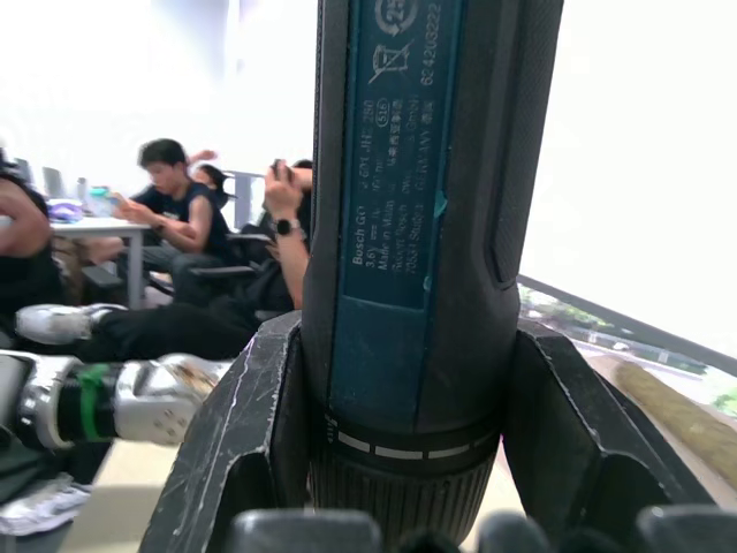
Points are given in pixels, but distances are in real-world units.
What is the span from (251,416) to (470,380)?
0.033 metres

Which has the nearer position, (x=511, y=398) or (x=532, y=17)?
(x=532, y=17)

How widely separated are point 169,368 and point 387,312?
317 millimetres

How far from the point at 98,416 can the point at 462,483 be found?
0.313m

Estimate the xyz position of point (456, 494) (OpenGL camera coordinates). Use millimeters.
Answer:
(15, -38, -79)

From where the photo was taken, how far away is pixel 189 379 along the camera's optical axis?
1.094ft

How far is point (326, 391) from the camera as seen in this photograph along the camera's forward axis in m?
0.074

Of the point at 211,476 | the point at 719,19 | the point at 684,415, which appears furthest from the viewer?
the point at 719,19

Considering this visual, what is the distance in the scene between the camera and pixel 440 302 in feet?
0.213

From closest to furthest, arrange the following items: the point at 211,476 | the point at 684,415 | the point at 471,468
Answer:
1. the point at 211,476
2. the point at 471,468
3. the point at 684,415

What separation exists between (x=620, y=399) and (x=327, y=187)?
5.2 cm

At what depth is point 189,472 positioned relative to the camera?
57 millimetres

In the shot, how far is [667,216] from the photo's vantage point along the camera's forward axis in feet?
2.729

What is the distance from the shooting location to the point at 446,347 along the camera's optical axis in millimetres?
67

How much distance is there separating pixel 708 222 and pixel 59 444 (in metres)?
0.937

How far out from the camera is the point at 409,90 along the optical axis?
2.33 inches

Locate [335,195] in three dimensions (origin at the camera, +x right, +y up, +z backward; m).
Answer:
(-0.005, 0.011, -0.065)

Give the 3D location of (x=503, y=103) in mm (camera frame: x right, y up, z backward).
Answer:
(18, 23, -60)

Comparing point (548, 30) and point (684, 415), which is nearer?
point (548, 30)

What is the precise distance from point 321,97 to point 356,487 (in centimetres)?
6.3

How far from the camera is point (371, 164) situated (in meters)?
0.062

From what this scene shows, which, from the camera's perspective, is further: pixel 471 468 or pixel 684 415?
pixel 684 415

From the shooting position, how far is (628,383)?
0.634 metres
